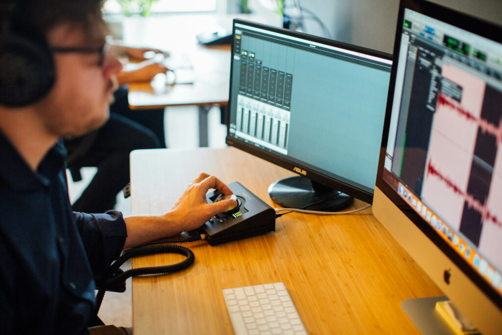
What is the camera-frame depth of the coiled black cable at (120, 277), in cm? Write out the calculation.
Opposite edges: (95, 300), (192, 251)
Physical size parallel to the image plane ≈ 23.3 cm
Apparent size = √((192 - 95)² + (300 - 251)²) = 109 px
Focal length ≈ 470 px
Depth = focal length × physical size / apparent size = 470 × 23.3 / 109 = 100.5 cm
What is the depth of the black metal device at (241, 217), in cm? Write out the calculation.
Opposite edges: (246, 188), (211, 245)
Physical size parallel to the image plane ≈ 15.3 cm
Apparent size = √((246 - 211)² + (245 - 188)²) = 67 px
Depth = focal length × physical size / apparent size = 470 × 15.3 / 67 = 107.3 cm
